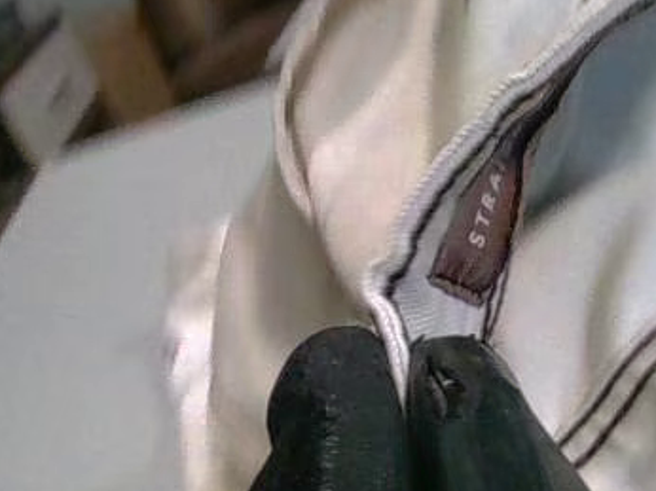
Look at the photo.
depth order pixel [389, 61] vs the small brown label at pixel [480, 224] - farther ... Pixel [389, 61].
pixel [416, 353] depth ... 8.6 cm.
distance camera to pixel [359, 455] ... 6.7 cm.
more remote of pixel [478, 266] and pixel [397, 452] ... Pixel [478, 266].
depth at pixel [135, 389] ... 41.5 cm.
